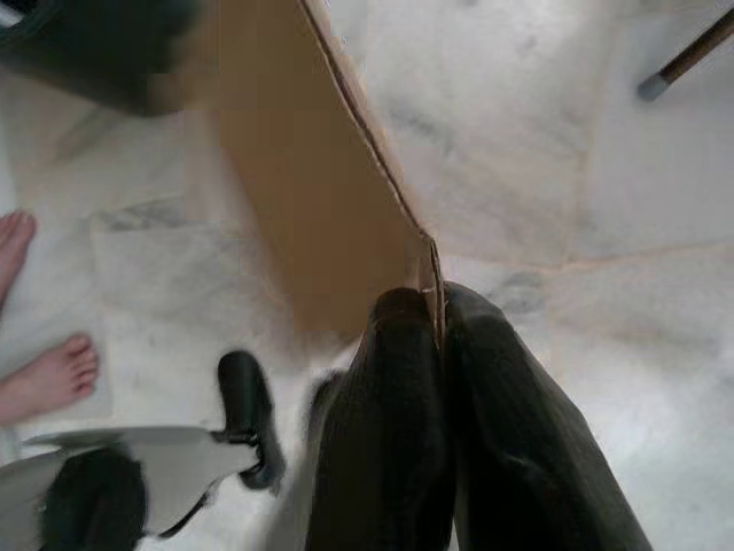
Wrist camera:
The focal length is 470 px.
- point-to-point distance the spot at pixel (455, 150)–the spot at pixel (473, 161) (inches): 1.1
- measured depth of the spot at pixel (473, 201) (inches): 24.2
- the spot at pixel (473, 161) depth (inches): 24.2
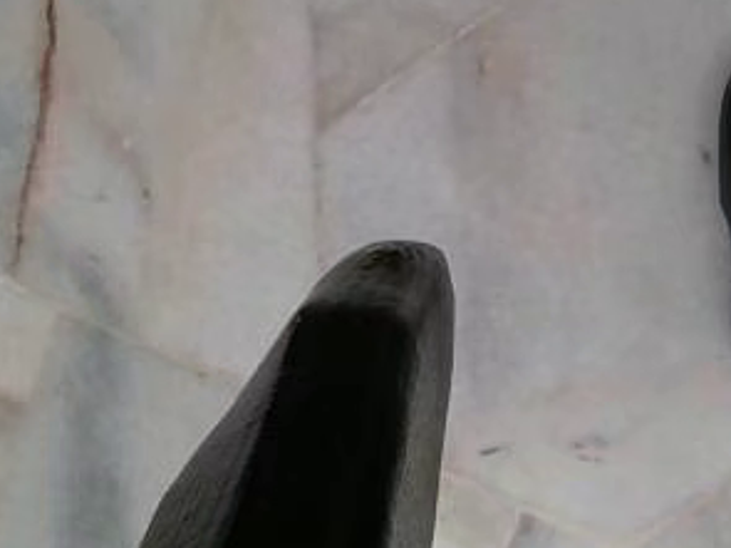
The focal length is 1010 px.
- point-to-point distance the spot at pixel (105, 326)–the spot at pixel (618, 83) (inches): 15.6
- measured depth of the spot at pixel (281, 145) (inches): 27.0
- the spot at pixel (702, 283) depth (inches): 24.1
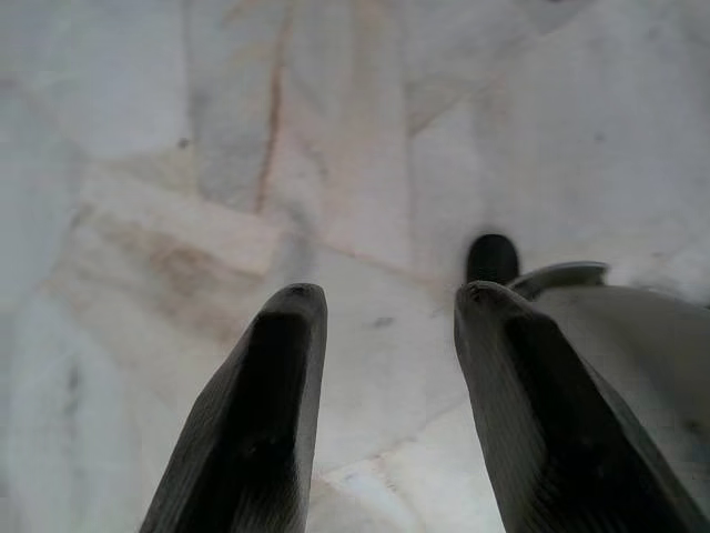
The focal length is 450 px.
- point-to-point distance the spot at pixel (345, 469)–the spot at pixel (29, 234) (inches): 27.9
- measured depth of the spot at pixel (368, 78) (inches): 25.3
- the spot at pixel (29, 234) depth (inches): 32.3
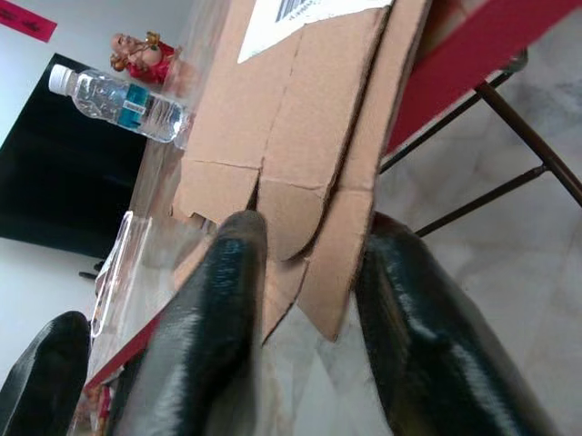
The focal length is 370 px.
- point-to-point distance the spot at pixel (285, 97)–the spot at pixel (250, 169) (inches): 1.2
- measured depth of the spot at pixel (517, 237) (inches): 33.3
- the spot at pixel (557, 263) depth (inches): 30.5
